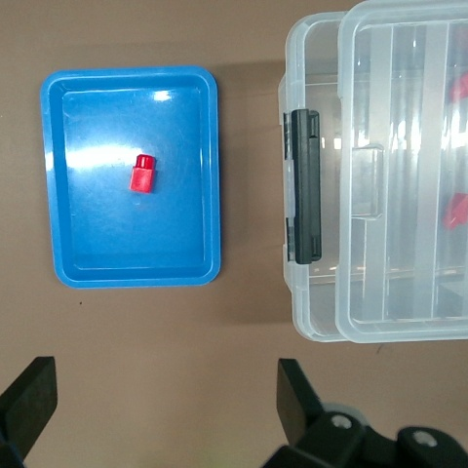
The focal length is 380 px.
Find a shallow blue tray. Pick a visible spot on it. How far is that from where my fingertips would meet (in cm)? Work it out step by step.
Where the fingertips would meet: at (166, 381), depth ≈ 16.4 cm
Shallow blue tray: at (61, 175), depth ≈ 59.4 cm
Forward = object depth − fingertip depth = 59.4 − 16.4 = 43.0 cm
Right of the fingertips ≈ -19.2 cm
Down from the fingertips ≈ -16.0 cm
Total distance = √(forward² + right² + down²) = √(43.0² + (-19.2)² + (-16.0)²) = 49.7 cm
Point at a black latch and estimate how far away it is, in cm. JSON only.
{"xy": [304, 185], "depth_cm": 42.7}
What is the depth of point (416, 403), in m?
0.666
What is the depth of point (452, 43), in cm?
41.1
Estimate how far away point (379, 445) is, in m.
0.101
